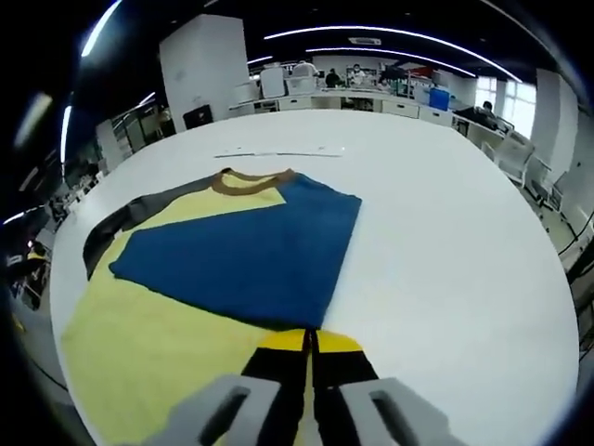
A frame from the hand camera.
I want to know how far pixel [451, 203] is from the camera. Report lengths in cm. 21.4
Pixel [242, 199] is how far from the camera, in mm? 241
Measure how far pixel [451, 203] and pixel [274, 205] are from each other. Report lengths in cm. 23.8
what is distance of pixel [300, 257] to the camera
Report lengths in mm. 164
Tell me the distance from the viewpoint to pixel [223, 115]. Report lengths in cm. 220.7
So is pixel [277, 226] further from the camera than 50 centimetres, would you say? No
